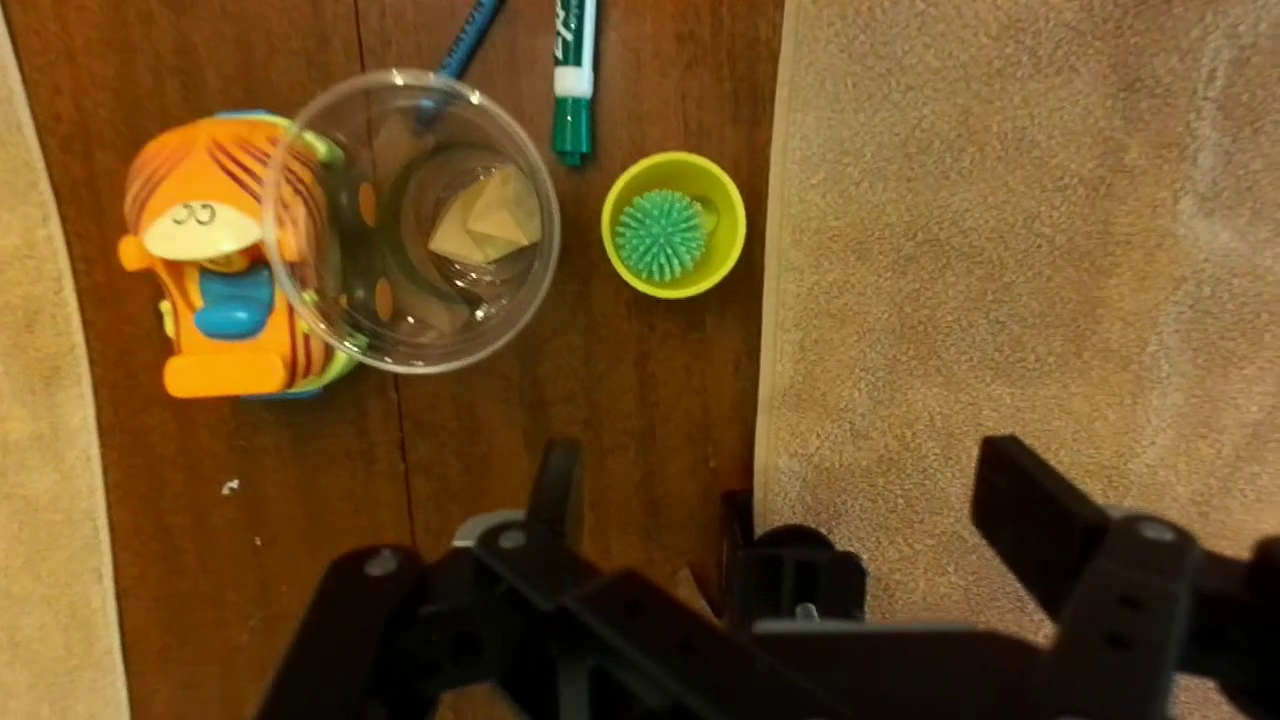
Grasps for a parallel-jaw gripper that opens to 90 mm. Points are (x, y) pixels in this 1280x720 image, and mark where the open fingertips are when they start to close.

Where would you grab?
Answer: [[625, 144], [723, 303]]

